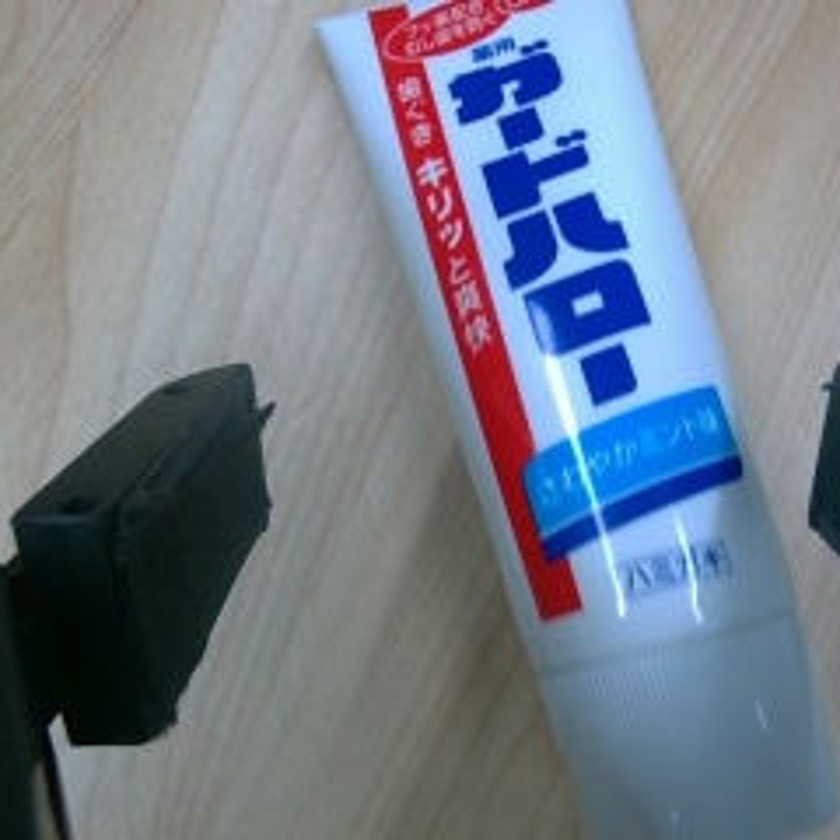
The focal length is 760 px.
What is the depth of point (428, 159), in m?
0.128
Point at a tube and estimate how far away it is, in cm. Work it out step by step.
Pixel: (568, 369)
Edge pixels: (472, 458), (730, 370)
Span in pixels = sqrt((730 - 472)^2 + (458 - 370)^2) = 273 px
Real span: about 4.1 cm
Distance from the camera = focal length * real span / span in pixels = 760 * 4.1 / 273 = 11.4 cm
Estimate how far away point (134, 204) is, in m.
0.152
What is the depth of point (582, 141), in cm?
12.6
